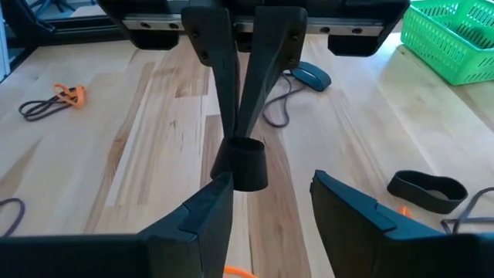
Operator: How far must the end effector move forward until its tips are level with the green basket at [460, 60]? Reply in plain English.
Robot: The green basket: 216 mm.
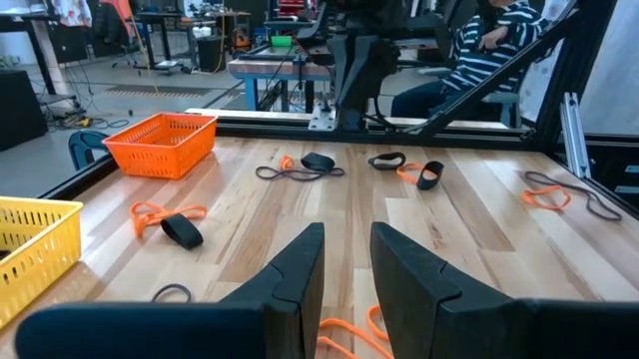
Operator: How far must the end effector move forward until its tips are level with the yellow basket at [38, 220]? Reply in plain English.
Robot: The yellow basket at [38, 220]: 181 mm.
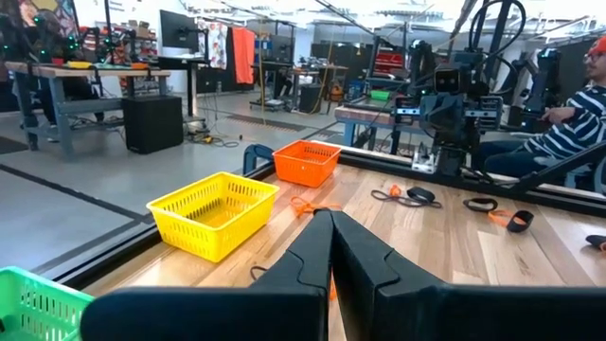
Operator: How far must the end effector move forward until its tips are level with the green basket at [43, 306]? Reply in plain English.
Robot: The green basket at [43, 306]: 95 mm.
